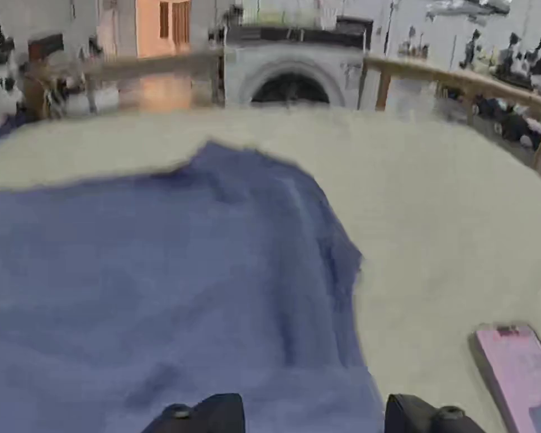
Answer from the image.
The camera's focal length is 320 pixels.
(1) Give the depth of point column 460, row 165 relative to the camera.
A: 0.61 m B: 1.13 m C: 0.33 m
Solution: A: 0.61 m
(2) Verify: point column 296, row 93 has smaller depth from the camera than point column 531, row 280.
A: No B: Yes
Solution: A: No
(3) Estimate the camera's range to point column 242, row 61.
A: 1.28 m B: 2.30 m
Solution: A: 1.28 m
